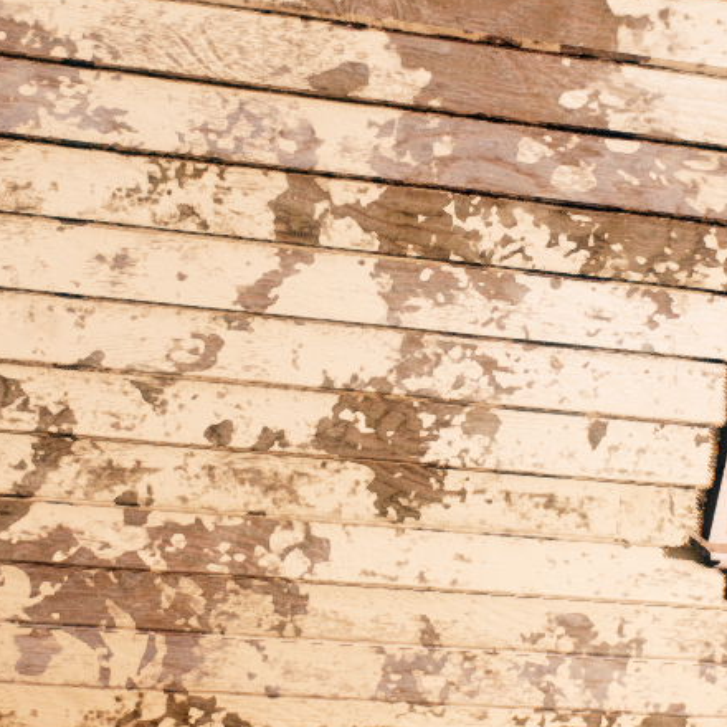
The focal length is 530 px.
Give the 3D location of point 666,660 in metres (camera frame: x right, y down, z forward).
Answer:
(1.03, 1.00, 2.00)

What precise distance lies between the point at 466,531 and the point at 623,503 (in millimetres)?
532

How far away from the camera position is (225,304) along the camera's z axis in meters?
1.53

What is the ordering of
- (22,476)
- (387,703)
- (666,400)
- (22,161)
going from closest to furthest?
1. (22,161)
2. (22,476)
3. (666,400)
4. (387,703)

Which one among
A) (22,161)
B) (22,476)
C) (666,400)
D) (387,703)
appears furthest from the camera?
(387,703)

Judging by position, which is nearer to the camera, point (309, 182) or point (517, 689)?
point (309, 182)

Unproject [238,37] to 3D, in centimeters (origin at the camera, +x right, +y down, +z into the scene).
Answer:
(-35, -91, 136)

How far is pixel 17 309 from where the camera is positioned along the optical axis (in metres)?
1.48

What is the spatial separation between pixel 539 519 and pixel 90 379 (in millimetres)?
1486

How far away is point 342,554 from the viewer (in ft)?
5.84

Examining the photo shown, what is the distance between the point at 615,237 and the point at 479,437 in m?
0.74

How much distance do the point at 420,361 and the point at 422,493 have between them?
17.1 inches

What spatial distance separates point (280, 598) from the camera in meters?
1.80

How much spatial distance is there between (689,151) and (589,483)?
1.08 metres

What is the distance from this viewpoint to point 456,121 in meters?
1.49

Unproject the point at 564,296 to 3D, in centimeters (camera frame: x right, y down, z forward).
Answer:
(61, -22, 165)

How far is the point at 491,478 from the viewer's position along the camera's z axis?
5.85 ft

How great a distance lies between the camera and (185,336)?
5.08 ft

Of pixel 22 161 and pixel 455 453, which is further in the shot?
pixel 455 453

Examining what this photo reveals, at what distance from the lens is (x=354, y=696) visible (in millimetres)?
1903

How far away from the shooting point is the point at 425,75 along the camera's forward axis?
1.44 meters

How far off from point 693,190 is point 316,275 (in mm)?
1167

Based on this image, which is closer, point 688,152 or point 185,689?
point 688,152
